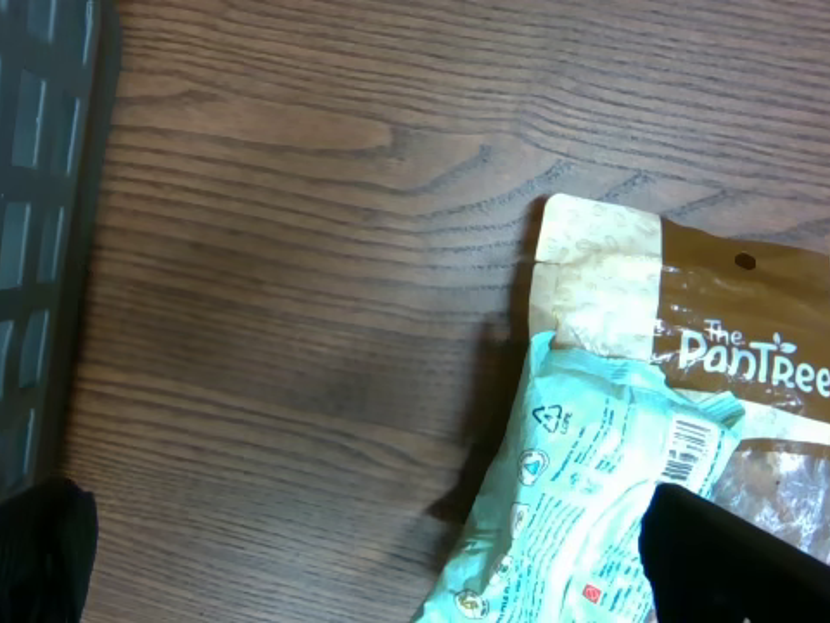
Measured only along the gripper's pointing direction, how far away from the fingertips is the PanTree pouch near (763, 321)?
Close to 104 mm.
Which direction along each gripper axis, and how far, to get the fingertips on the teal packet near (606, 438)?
It's 81 mm to the right, 43 mm down and 73 mm forward in the gripper's frame.
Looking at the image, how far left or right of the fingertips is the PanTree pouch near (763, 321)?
Just about 144 mm to the right.
